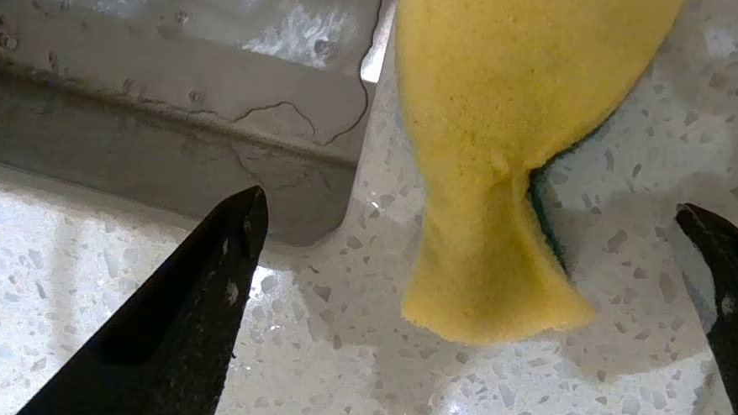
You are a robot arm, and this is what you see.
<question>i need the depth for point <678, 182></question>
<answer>About 139 millimeters.</answer>
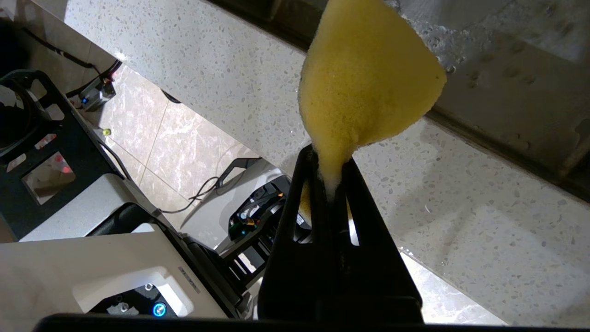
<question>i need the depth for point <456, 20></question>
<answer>About 371 millimeters.</answer>
